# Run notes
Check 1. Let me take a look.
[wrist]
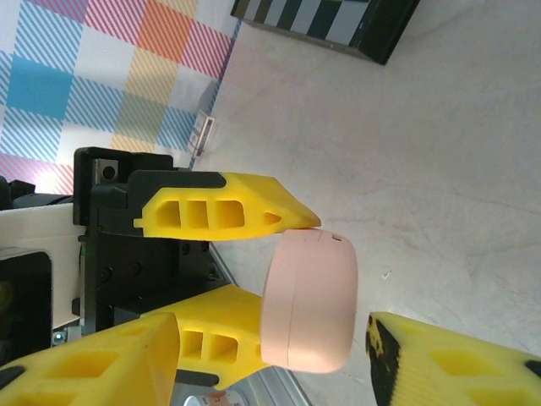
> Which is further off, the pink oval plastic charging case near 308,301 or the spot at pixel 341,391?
spot at pixel 341,391
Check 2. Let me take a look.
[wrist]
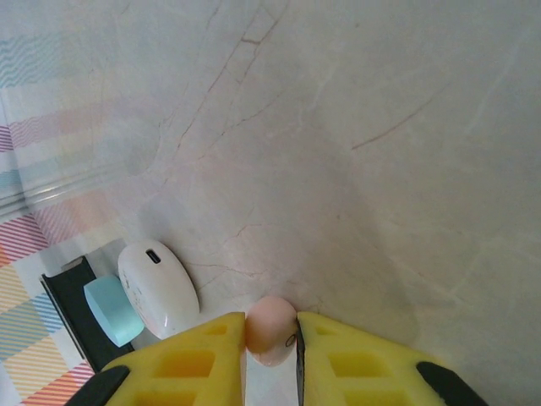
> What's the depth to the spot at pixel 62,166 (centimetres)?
25.8
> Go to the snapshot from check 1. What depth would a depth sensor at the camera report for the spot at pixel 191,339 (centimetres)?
12.4
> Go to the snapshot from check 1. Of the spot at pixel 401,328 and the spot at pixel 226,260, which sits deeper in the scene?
spot at pixel 226,260
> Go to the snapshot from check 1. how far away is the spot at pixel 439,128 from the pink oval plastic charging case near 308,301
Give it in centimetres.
24.2
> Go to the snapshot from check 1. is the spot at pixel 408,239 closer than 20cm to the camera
No.
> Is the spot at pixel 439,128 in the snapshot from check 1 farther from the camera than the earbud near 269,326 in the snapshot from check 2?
Yes.
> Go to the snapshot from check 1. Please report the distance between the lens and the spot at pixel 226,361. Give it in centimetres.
12.0
